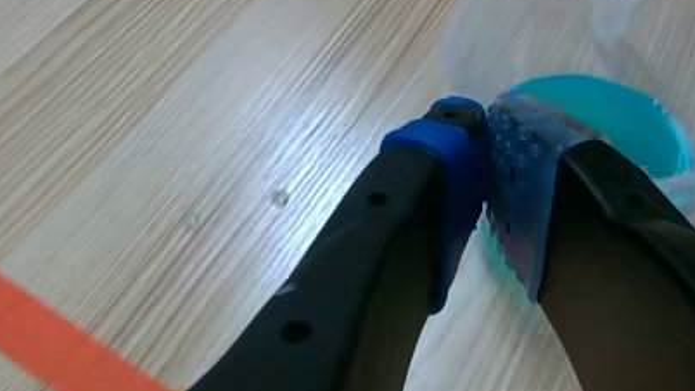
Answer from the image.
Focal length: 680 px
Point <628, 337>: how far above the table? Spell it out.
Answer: six inches
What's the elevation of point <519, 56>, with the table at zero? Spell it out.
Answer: two inches
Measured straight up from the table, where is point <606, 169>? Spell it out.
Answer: six inches
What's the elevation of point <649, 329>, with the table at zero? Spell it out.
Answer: six inches
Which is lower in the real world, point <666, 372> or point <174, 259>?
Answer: point <174, 259>
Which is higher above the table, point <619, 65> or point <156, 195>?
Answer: point <619, 65>
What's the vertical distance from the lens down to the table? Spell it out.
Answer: nine inches
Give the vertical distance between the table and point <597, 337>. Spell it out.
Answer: six inches
